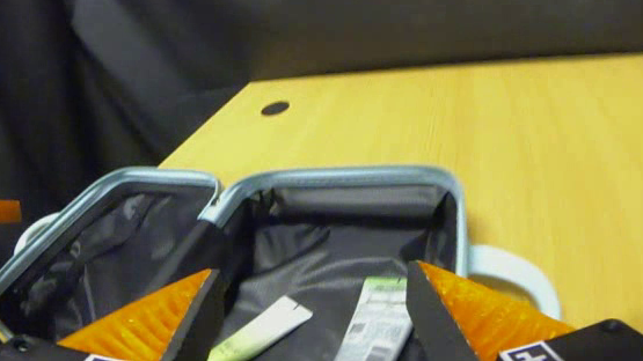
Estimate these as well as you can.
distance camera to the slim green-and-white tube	286 mm
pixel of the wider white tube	<365, 350>
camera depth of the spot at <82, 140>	752 mm
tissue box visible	No
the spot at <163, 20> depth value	645 mm
